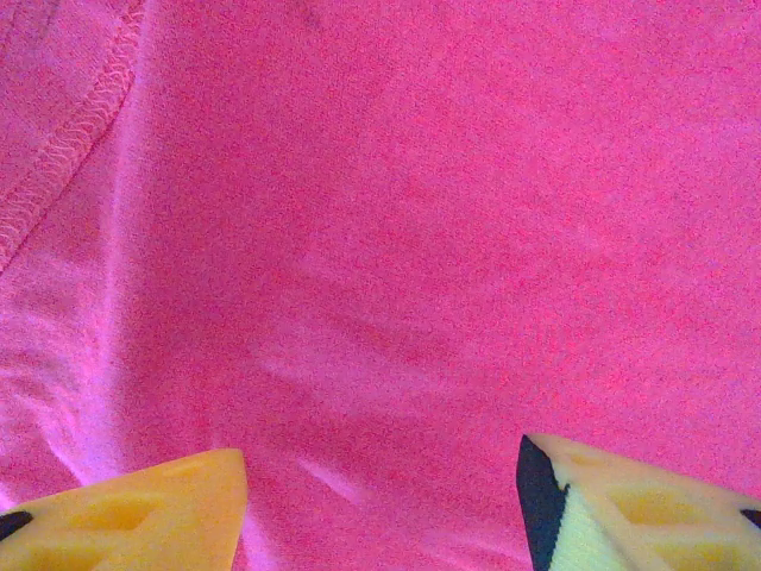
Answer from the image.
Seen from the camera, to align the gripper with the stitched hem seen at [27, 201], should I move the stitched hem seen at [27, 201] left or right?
Right
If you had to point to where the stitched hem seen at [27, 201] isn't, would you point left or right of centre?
Right
